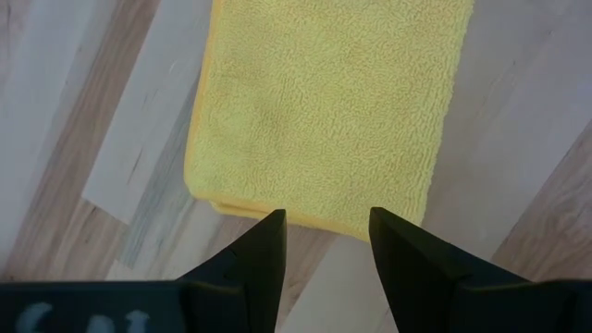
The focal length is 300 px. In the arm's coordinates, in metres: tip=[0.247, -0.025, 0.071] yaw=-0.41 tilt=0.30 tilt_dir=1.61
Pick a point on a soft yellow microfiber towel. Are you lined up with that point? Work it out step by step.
Soft yellow microfiber towel: at (326, 89)
Where the gripper would land: (332, 188)
Offset right in the picture ≈ -0.004 m
Offset up in the picture ≈ 0.062 m
Picture right, in the arm's axes = (cos(yaw), sin(yaw)) = (cos(-0.41), sin(-0.41)) = (0.917, -0.399)
Picture up, in the arm's axes = (-sin(yaw), cos(yaw)) = (0.399, 0.917)
Move = offset right * picture right + offset up * picture up = -0.004 * (0.917, -0.399) + 0.062 * (0.399, 0.917) = (0.021, 0.058) m
Target = tip + move = (0.247, -0.025) + (0.021, 0.058) = (0.268, 0.033) m
Distance to move = sqrt(0.021^2 + 0.058^2) = 0.062 m
Lined up (within 0.02 m)? 0.062 >= 0.02, so no
